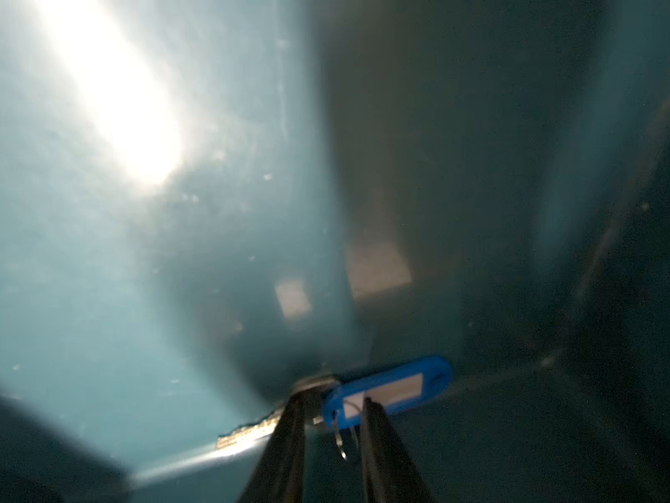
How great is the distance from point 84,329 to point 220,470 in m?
0.07

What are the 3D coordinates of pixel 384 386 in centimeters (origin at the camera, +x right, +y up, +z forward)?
(1.7, -4.3, 9.6)

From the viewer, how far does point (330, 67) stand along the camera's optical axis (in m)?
0.05

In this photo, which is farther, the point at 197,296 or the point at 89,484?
the point at 89,484

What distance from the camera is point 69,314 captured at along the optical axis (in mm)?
63

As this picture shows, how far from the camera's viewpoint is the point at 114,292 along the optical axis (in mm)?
62

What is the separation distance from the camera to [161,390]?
8.3 cm

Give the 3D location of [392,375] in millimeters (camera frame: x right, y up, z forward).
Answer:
(20, -39, 96)

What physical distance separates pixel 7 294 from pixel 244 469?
8.7 centimetres

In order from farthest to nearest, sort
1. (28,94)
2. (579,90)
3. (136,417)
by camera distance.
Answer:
(136,417) > (579,90) > (28,94)

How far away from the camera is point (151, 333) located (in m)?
0.07

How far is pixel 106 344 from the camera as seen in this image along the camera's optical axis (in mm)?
70

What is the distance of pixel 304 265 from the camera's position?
7.3 centimetres

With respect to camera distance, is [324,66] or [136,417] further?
[136,417]

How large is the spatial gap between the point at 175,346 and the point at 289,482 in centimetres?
4.3

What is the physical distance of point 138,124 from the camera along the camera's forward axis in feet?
0.15

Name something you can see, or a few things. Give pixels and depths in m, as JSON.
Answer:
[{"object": "silver key blade", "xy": [246, 431], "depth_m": 0.102}, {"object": "blue-tagged key", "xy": [395, 386], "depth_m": 0.097}]
